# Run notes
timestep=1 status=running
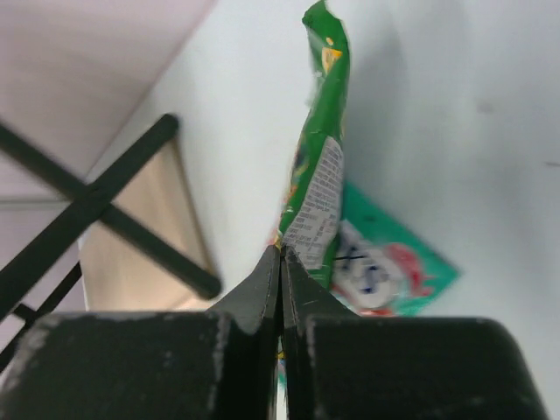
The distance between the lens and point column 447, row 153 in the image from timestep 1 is 207 mm.
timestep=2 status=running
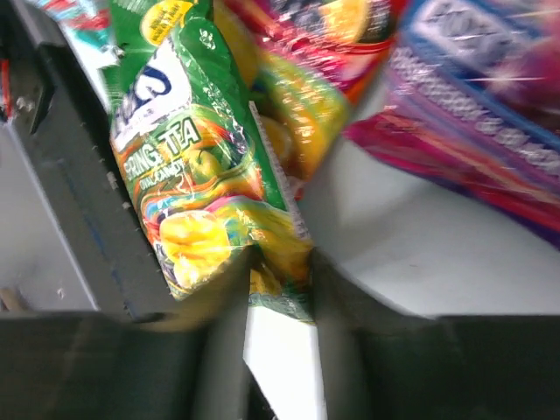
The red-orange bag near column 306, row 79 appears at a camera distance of 136 mm.
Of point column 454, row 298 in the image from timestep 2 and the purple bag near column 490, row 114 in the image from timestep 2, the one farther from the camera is point column 454, row 298 in the image from timestep 2.
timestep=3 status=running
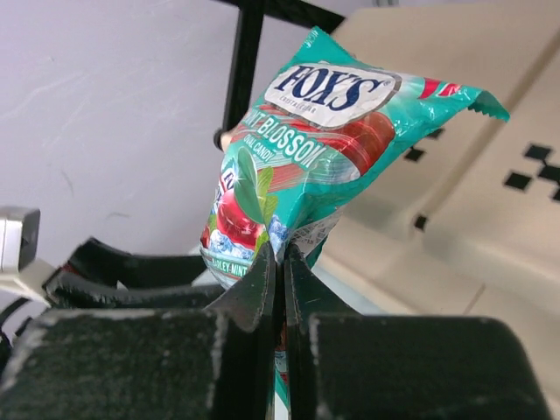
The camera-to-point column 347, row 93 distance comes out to 147 mm.
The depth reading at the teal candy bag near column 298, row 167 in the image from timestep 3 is 133 mm.
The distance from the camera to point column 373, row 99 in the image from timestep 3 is 137 mm.
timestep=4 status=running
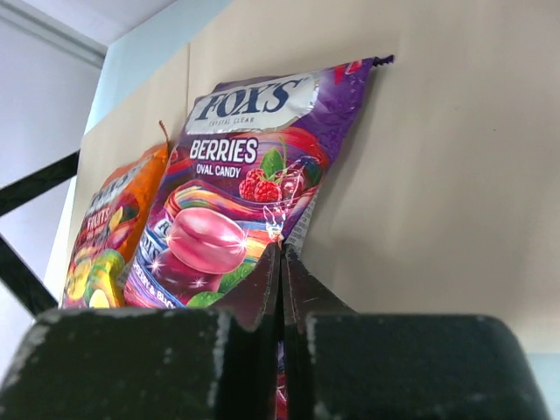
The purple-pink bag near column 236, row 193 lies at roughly 157 mm from the camera.
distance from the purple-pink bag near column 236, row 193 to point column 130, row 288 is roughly 88 mm
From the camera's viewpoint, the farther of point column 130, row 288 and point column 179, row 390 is point column 130, row 288.
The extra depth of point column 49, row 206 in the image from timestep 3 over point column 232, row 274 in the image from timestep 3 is 348 mm.
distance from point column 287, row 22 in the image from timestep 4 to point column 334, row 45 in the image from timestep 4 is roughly 47 mm
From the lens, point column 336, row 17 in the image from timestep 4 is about 174 mm away.
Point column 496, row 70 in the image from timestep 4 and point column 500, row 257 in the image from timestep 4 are 64 mm apart.
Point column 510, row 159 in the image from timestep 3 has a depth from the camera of 221 mm.
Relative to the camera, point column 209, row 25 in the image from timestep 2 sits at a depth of 127 mm.
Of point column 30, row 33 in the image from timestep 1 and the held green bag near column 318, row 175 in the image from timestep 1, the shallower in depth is the held green bag near column 318, row 175 in the image from timestep 1.
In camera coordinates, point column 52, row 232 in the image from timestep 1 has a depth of 289 mm.
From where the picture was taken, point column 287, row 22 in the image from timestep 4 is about 201 mm away.
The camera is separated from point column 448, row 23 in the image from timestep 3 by 329 mm.
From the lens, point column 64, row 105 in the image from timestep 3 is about 472 mm away.
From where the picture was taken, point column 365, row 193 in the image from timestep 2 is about 153 mm away.
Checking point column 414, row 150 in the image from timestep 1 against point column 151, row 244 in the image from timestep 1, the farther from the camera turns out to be point column 151, row 244 in the image from timestep 1.
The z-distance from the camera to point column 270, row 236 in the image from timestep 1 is 334 mm.
